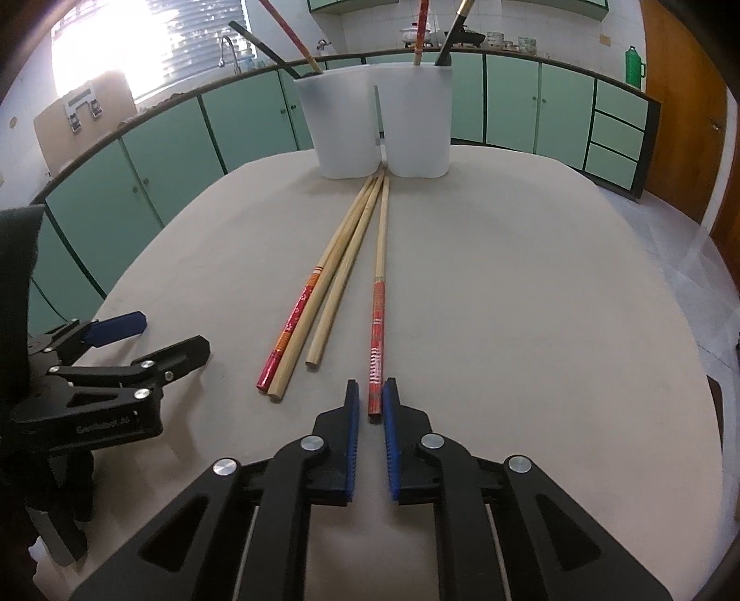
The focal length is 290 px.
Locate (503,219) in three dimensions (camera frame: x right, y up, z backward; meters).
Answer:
(0.108, 0.076, -0.202)

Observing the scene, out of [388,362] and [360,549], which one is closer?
[360,549]

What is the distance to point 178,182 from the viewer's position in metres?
1.018

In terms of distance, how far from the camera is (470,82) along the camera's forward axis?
4.355ft

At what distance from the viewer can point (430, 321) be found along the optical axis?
14.9 cm

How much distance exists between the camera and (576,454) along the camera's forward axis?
90 mm

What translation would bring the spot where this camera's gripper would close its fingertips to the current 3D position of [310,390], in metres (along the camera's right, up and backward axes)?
(-0.030, 0.000, -0.002)

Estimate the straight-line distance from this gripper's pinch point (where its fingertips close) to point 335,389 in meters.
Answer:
0.018

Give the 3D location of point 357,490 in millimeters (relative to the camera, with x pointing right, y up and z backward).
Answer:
(-5, -71, -99)

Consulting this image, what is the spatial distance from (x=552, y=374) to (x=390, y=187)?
21.9 centimetres

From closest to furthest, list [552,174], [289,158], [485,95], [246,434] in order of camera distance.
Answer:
1. [246,434]
2. [552,174]
3. [289,158]
4. [485,95]

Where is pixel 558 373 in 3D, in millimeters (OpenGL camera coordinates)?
(94, -29, -117)

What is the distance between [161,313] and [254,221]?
0.125 m

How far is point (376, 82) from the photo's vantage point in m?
0.191

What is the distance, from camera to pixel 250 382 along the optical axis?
138mm

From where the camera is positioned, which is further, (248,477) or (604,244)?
(604,244)

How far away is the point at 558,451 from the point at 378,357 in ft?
0.318

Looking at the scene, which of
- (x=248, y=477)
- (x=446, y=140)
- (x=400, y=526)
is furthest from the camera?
(x=446, y=140)

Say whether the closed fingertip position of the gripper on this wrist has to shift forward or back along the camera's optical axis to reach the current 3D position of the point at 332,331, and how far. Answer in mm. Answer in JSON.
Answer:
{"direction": "forward", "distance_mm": 24}

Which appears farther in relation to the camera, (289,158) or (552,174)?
(289,158)

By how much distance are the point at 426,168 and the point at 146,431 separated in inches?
11.83

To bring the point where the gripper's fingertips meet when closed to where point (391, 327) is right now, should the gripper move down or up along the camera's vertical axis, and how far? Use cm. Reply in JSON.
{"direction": "up", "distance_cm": 3.0}

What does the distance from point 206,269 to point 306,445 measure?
7.78 inches

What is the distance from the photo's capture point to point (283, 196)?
0.278 m

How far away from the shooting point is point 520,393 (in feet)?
0.377

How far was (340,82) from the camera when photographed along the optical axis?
190 mm

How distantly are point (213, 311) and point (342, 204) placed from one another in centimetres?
14.6
